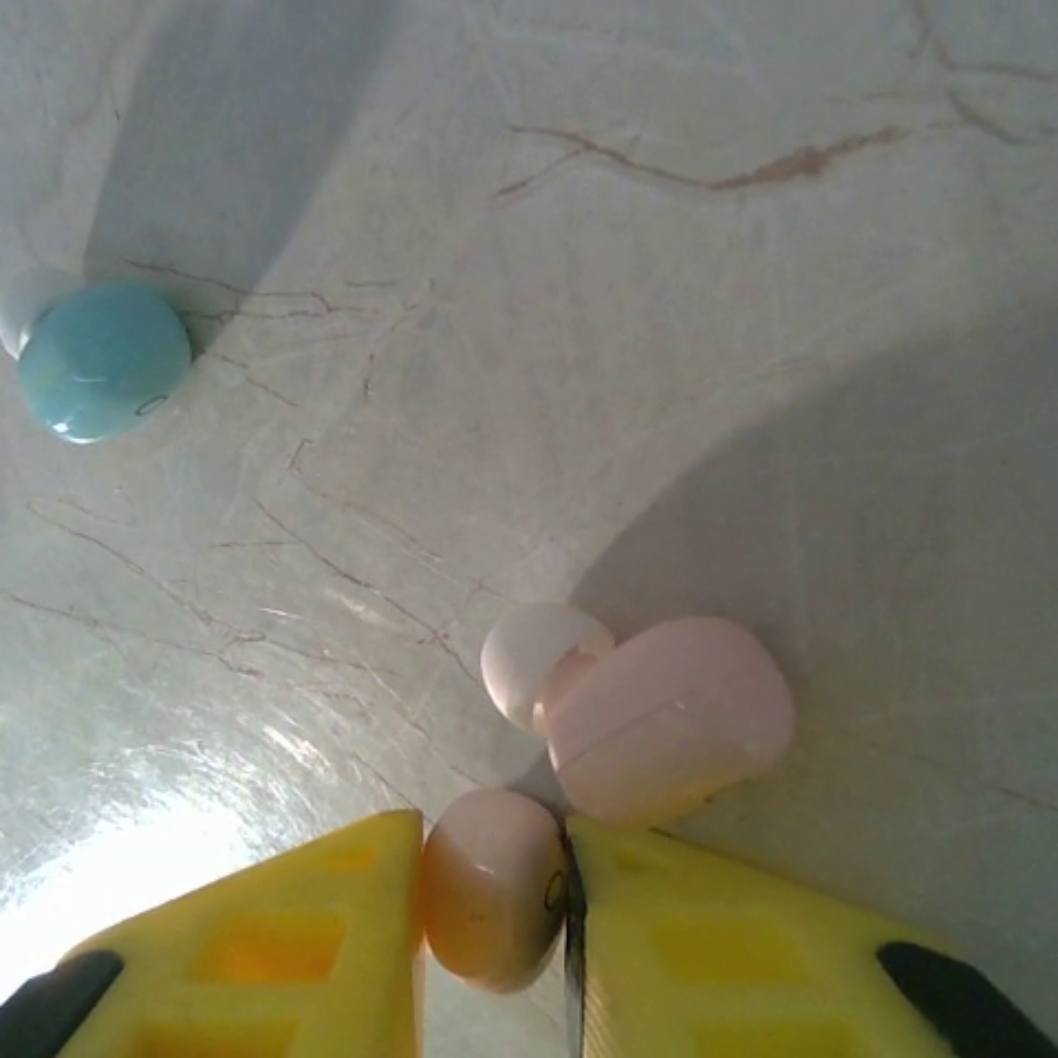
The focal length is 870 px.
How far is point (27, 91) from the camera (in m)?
0.10
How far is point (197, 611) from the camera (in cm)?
11.6
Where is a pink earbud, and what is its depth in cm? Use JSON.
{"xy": [494, 882], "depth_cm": 8.4}
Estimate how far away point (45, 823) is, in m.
0.16
